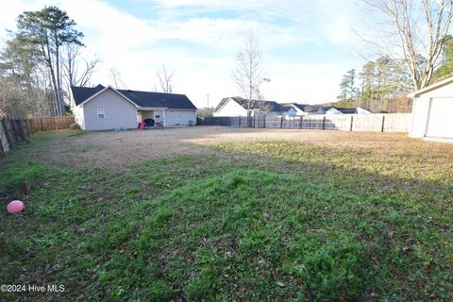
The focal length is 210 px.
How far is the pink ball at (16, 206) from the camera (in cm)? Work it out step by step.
Edges: (6, 206), (24, 206)
Real size ~ 32.7 cm
Size in the image = 24 - 6 = 18 px
Depth = focal length * real size / size in the image = 210 * 32.7 / 18 = 381.5 cm
